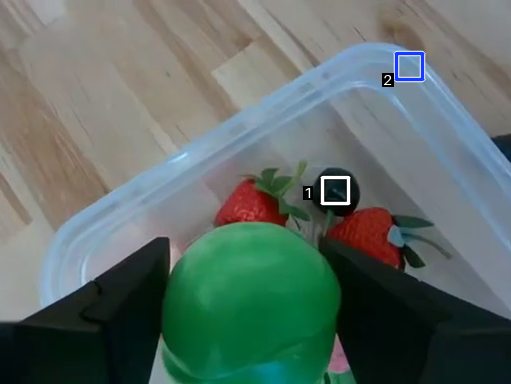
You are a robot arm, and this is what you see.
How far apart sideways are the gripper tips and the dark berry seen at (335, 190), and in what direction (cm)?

Right 4.7 cm.

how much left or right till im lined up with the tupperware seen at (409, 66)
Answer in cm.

Right 10.3 cm.

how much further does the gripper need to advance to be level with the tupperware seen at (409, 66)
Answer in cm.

Roughly 12.2 cm.

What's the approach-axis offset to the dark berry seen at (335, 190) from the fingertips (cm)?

Roughly 6.5 cm.

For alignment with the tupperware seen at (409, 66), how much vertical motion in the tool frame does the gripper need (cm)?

Up 5.8 cm.

